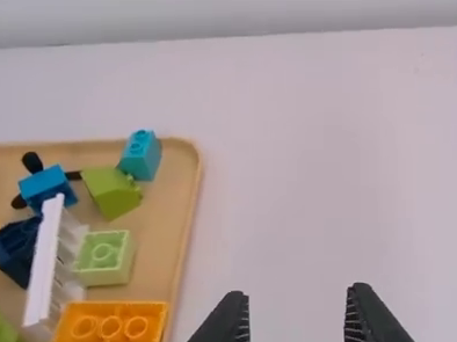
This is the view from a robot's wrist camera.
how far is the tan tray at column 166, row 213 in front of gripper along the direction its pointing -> 8.9 in ahead.
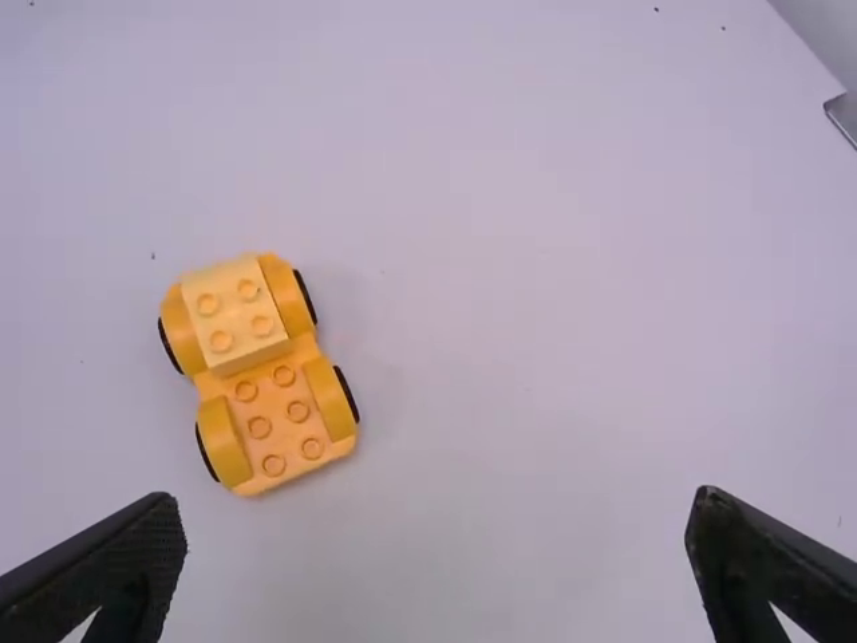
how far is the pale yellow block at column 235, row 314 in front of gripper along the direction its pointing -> 4.4 in ahead.
